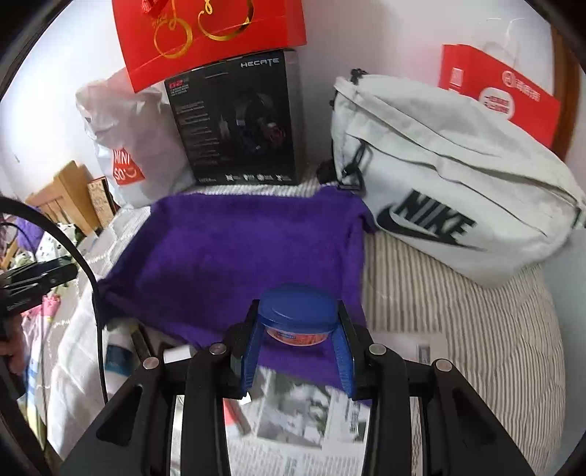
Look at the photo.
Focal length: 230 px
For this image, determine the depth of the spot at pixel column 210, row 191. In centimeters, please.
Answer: 40.6
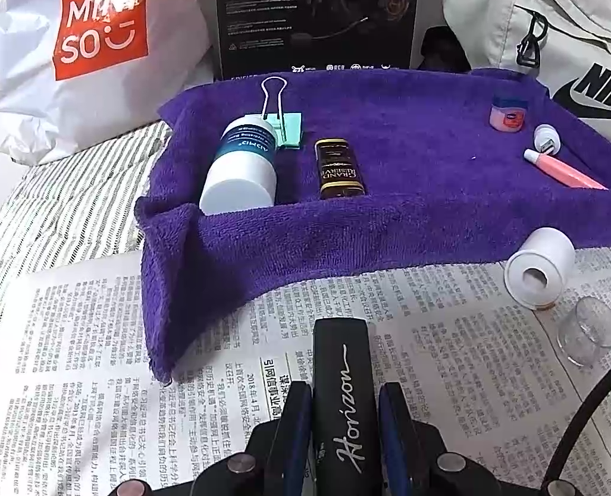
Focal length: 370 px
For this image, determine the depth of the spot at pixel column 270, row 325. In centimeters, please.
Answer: 14.7
